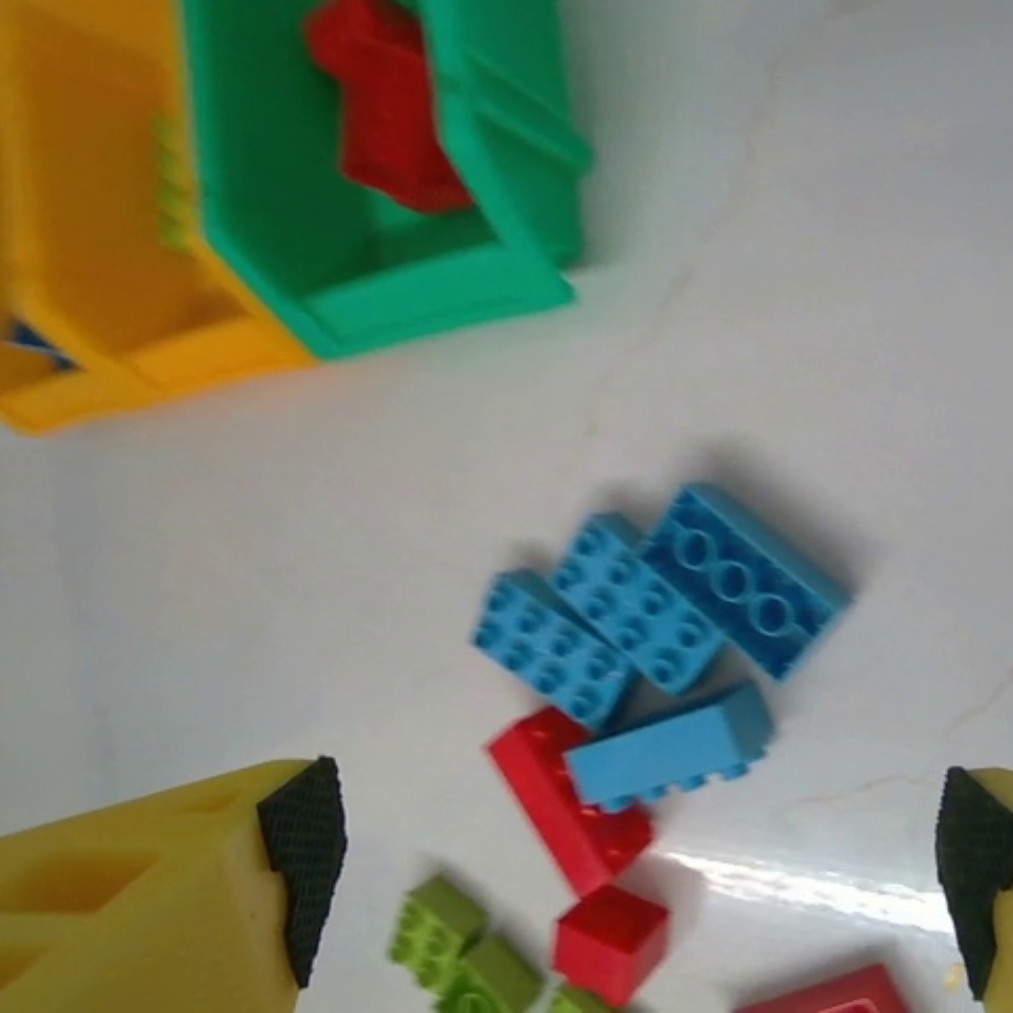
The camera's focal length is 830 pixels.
If the robot picked up the red lego at (594, 845), it would carry it to the green container at (376, 294) by moving it to the left in the frame.
In this photo, the way the blue lego at (762, 591) must go, left or right, to reach the red lego at (594, 845) is left.
If the green brick at (444, 919) were picked up and set down at the blue lego at (762, 591), it would have traveled across the image to the right.
In this shot, the vertical image direction of the blue lego at (762, 591) with respect to the red lego at (594, 845) is up.
Sliding the red lego at (594, 845) over to the green container at (376, 294) would move it in the image in this vertical direction: up.
